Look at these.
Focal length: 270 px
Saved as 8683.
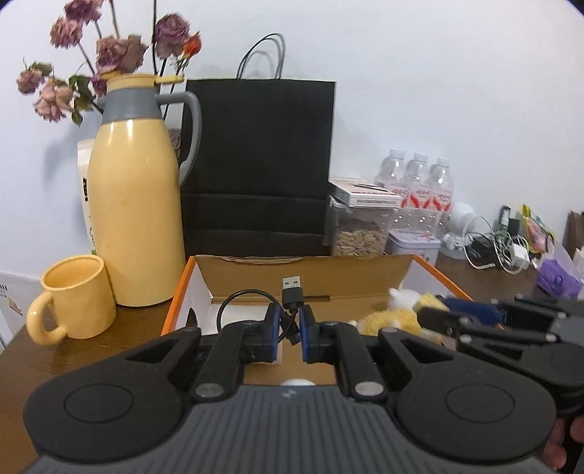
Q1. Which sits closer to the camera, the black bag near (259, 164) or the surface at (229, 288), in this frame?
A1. Going with the surface at (229, 288).

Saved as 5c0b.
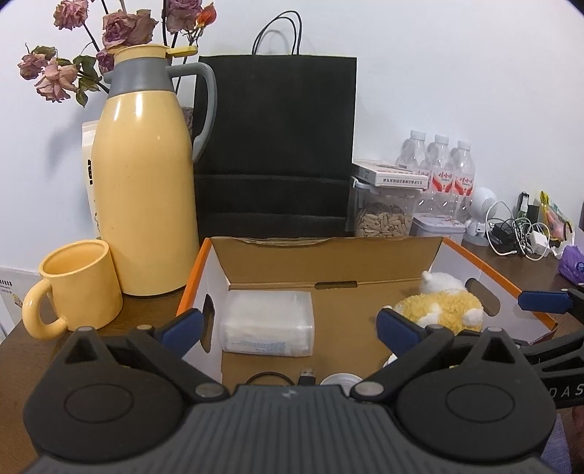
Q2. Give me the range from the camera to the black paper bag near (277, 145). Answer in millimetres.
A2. Approximately 397mm.

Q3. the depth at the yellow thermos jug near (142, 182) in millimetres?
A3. Somewhere near 263mm.

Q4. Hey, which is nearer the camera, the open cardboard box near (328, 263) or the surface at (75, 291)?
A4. The surface at (75, 291) is nearer the lens.

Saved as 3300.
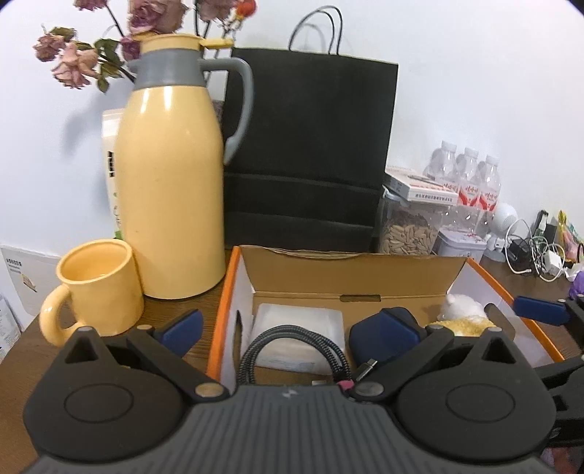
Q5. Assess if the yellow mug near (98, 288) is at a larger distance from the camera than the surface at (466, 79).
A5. No.

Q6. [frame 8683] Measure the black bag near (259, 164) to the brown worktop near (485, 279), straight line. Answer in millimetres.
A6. My estimate is 514mm.

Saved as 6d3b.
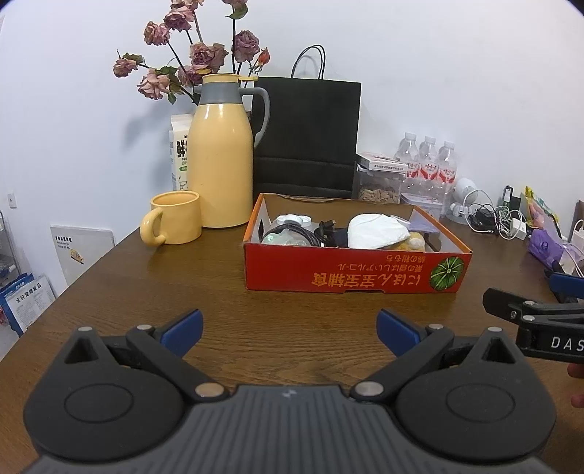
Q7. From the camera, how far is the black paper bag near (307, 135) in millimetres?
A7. The black paper bag near (307, 135) sits about 594mm away.

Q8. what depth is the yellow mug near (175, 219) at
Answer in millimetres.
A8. The yellow mug near (175, 219) sits about 442mm away.

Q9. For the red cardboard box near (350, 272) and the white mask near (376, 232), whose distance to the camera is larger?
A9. The white mask is the farther one.

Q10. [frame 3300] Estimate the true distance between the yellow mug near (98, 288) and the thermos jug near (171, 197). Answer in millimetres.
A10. About 121mm.

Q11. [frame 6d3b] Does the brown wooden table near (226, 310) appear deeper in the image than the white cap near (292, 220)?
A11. No.

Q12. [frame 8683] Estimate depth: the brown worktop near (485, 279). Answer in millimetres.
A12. That's 471mm.

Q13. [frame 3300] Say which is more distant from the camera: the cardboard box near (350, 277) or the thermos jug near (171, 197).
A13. It's the cardboard box.

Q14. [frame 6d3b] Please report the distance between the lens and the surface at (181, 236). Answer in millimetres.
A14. Its depth is about 460mm.

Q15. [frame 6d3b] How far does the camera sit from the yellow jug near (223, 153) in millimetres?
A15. Roughly 479mm.

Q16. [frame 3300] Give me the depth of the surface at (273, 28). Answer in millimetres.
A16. Its depth is about 380mm.

